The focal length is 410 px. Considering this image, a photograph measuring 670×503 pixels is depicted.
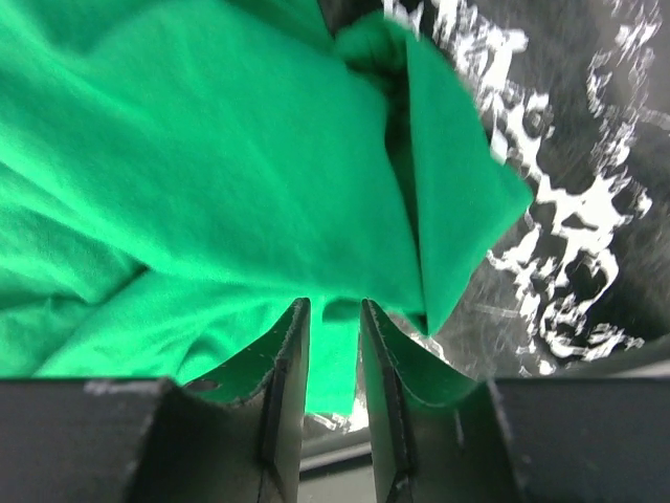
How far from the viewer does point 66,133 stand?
15.3cm

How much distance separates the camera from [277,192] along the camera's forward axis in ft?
0.546

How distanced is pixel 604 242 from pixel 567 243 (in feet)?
0.054

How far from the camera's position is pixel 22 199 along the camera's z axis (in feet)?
0.596

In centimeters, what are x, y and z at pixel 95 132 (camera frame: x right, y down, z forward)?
(-9.3, -4.7, 15.5)

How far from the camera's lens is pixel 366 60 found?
6.42 inches

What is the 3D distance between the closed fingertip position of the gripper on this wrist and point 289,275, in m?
0.033

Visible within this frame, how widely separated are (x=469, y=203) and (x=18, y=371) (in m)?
0.266

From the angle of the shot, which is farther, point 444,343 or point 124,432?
point 444,343

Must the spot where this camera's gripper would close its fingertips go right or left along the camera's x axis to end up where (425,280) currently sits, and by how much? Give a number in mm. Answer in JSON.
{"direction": "right", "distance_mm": 39}

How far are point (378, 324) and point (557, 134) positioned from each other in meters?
0.121

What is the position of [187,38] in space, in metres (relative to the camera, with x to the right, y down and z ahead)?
(-0.054, -0.078, 0.146)

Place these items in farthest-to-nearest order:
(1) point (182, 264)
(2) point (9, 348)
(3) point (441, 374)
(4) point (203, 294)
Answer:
(2) point (9, 348), (4) point (203, 294), (1) point (182, 264), (3) point (441, 374)

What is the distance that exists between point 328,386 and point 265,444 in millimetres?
205

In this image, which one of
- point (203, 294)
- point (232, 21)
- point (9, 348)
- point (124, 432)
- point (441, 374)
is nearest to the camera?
point (124, 432)

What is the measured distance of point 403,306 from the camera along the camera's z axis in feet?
0.598

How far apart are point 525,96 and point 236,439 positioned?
171 millimetres

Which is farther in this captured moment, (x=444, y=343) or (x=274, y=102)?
(x=444, y=343)

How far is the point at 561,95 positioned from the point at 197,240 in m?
0.158

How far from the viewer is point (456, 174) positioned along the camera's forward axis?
0.169 metres

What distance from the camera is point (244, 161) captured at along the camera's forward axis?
6.40 inches

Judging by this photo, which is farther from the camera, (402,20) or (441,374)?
(402,20)

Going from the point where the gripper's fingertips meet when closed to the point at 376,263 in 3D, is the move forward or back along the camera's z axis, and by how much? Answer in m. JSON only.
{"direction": "forward", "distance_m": 0.028}

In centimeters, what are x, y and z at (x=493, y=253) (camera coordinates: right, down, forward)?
(7.8, -0.1, 20.5)

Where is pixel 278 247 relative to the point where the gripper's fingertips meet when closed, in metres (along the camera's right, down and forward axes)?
(-0.023, -0.023, 0.022)

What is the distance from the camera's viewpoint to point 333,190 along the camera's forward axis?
168 mm

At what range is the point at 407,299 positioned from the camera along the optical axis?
0.181m
